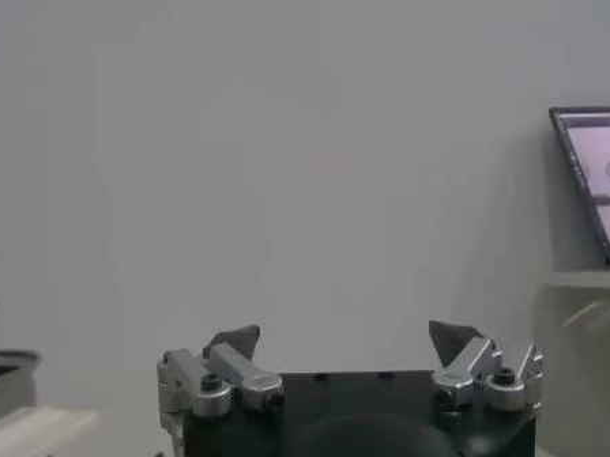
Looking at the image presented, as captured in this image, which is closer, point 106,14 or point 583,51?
point 106,14

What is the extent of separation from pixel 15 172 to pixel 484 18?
68.8 centimetres

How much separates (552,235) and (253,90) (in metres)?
0.486

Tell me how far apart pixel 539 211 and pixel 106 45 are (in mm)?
651

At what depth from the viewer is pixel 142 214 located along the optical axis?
23.86 inches

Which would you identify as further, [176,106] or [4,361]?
[176,106]

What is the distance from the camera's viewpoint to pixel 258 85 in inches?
24.53

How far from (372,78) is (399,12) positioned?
0.109m

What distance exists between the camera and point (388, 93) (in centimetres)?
64.2

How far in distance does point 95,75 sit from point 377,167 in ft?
1.293

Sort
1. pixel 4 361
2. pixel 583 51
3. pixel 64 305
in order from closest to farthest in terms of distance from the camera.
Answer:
pixel 4 361
pixel 64 305
pixel 583 51

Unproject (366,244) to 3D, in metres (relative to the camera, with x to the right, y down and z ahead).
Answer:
(0.088, 0.022, 0.626)

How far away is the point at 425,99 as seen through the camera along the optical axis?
0.647 metres

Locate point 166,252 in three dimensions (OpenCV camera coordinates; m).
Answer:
(-0.182, 0.032, 0.607)

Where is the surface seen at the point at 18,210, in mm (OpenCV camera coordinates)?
(-363, -23, 590)

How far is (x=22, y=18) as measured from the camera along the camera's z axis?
59.8 centimetres

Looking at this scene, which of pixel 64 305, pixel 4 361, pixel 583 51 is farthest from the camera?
pixel 583 51

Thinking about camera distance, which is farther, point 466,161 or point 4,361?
point 466,161

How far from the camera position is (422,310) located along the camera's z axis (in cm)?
62.7

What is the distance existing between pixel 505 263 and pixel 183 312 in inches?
18.22

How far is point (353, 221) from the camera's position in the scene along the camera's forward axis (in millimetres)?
626

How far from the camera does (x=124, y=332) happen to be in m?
0.597

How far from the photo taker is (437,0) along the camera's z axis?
0.659 m
